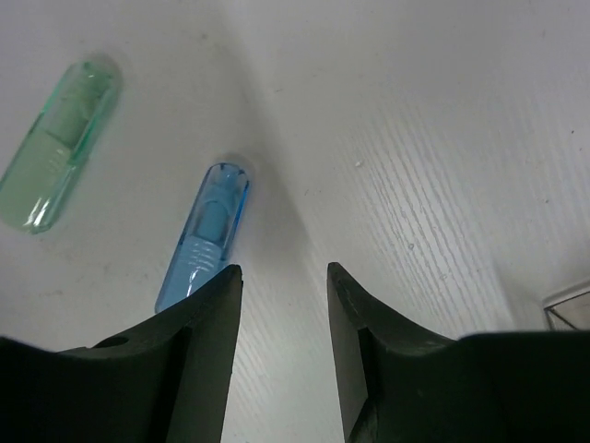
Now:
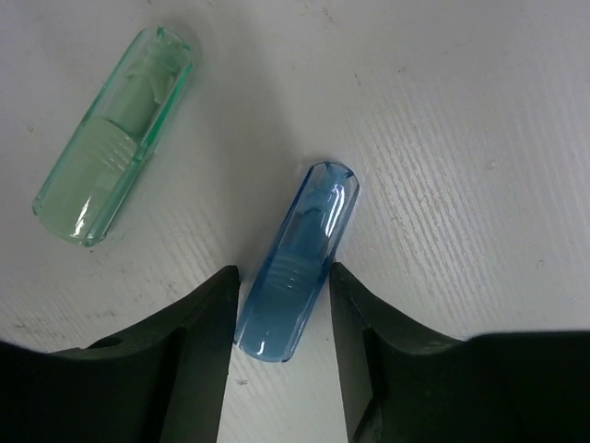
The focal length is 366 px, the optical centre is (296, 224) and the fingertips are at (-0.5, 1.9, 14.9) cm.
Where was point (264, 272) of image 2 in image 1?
[178, 254]
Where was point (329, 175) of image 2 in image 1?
[223, 174]
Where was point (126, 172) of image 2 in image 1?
[65, 174]
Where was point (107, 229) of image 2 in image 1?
[51, 220]
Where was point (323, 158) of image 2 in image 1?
[221, 160]
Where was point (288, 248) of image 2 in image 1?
[195, 234]
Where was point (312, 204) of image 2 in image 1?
[211, 197]
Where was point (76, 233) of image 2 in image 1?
[27, 224]
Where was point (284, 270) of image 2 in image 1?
[192, 252]
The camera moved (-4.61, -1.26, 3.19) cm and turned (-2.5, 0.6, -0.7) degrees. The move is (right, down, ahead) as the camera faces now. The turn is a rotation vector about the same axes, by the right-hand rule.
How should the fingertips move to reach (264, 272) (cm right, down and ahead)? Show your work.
Same point in image 1: (178, 254)
Lens distortion: small
Corrected for the turn = (178, 254) rotated by (2.5, -0.6, 0.7) degrees = (174, 237)
Shift in x = 174 − 264 = -90 px
Pixels from centre = 174 − 296 = -122 px
Depth = (focal length × move right − pixels from centre × move ahead) ÷ shift = (366 × (-4.61) − (-122) × 3.19) ÷ (-90) = (-1687.26 − (-389.18)) ÷ (-90) = -1298.08 ÷ (-90) = 14.4 cm
Right of the camera = (x − centre x) × depth ÷ focal length = (264 − 296) × 14.4 ÷ 366 = -1.3 cm
Down from the camera = (y − centre y) × depth ÷ focal length = (272 − 224) × 14.4 ÷ 366 = 1.9 cm
From the fingertips = (right, down, depth) − fingertips = (-1.3, 1.9, 14.4) − (-0.5, 1.9, 14.9) = (-0.8, 0.0, -0.5) cm
Would the fingertips close on that exact spot? yes
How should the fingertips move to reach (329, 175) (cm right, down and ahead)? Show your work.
Same point in image 1: (223, 174)
Lens distortion: small
Corrected for the turn = (223, 174) rotated by (2.5, -0.6, 0.7) degrees = (219, 157)
Shift in x = 219 − 329 = -110 px
Pixels from centre = 219 − 296 = -77 px
Depth = (focal length × move right − pixels from centre × move ahead) ÷ shift = (366 × (-4.61) − (-77) × 3.19) ÷ (-110) = (-1687.26 − (-245.63)) ÷ (-110) = -1441.63 ÷ (-110) = 13.1 cm
Right of the camera = (x − centre x) × depth ÷ focal length = (329 − 296) × 13.1 ÷ 366 = 1.2 cm
Down from the camera = (y − centre y) × depth ÷ focal length = (175 − 224) × 13.1 ÷ 366 = -1.8 cm
From the fingertips = (right, down, depth) − fingertips = (1.2, -1.8, 13.1) − (-0.5, 1.9, 14.9) = (1.7, -3.7, -1.8) cm
Would the fingertips close on that exact spot? no
